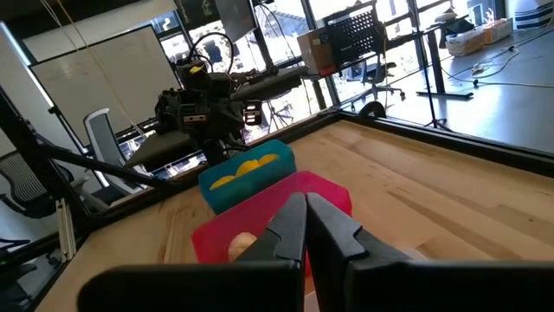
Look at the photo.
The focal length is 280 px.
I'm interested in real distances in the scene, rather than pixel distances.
The straight-line distance between point (10,38) and point (74,117) is 0.94 metres.
Between point (152,166) and point (74,117), the nearer to the camera turns out to be point (152,166).
The depth at point (428,39) is 2.88 metres.
The distance from the camera to point (10,38) exceeds that to point (208,81) by 2.10 metres.
In camera coordinates, point (354,121) has a depth of 0.74 metres.
Measured from the camera, point (12,28) is 2.84 metres away.
